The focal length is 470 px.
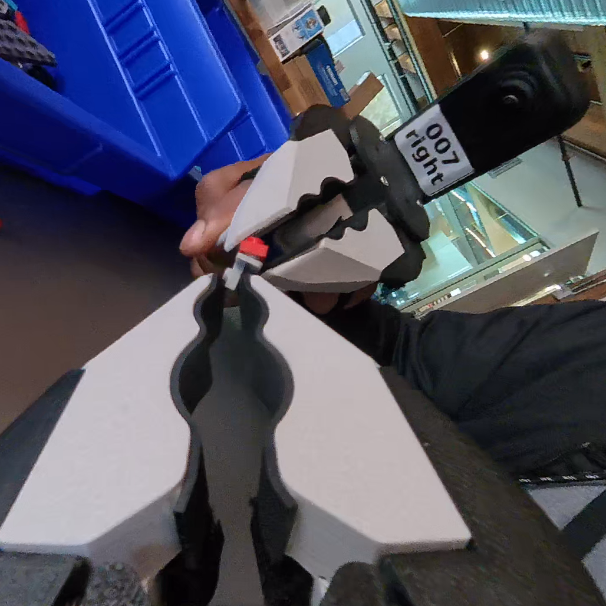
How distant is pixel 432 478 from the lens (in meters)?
0.075

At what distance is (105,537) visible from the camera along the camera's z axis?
60mm

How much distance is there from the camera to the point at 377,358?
0.478 meters

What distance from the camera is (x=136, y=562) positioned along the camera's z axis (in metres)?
0.063

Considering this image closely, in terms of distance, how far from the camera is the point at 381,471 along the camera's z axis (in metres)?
0.075

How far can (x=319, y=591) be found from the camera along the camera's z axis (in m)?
0.080

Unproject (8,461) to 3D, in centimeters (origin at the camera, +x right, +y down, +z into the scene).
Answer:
(-4.7, 2.5, 6.8)

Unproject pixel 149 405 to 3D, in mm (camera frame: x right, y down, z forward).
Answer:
(-29, 19, 82)

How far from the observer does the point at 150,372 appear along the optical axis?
0.089 metres

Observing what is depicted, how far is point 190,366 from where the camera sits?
0.095 meters

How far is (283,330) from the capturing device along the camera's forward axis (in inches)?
4.17
